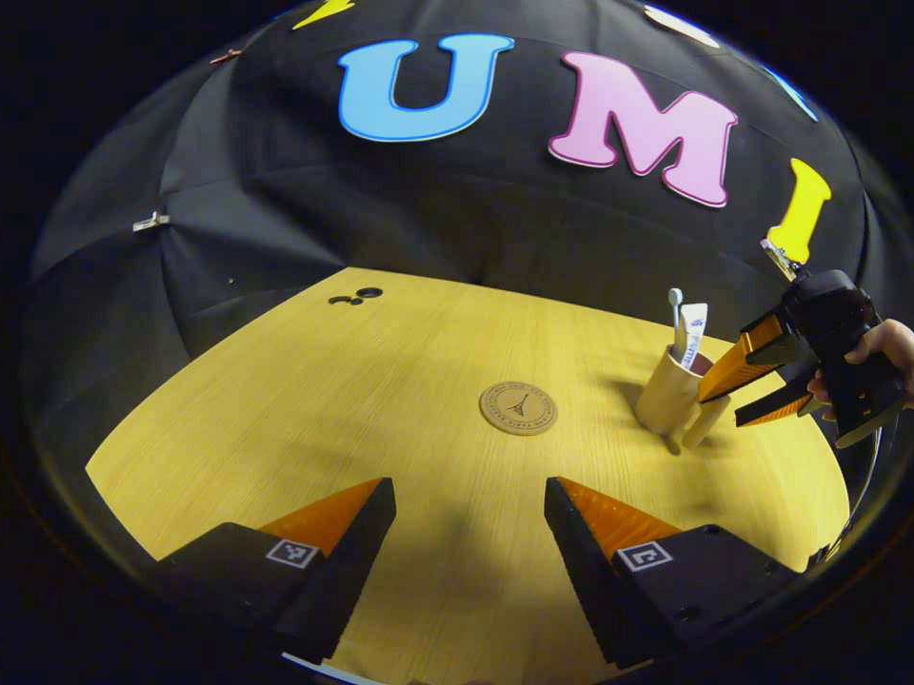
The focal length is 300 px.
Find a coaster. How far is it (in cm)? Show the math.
Position in the image: (517, 407)
Edge pixels: (481, 396), (555, 421)
Size in pixels = √((555 − 481)² + (421 − 396)²) = 78 px
Real size ≈ 8.8 cm
Depth = focal length × real size ÷ size in pixels = 300 × 8.8 ÷ 78 = 33.8 cm
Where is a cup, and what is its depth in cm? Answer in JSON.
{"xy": [667, 393], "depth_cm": 29.0}
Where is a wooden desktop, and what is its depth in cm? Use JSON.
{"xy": [323, 399], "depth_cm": 29.2}
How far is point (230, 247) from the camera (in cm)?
45.3
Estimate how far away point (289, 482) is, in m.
0.20
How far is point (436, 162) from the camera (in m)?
0.43
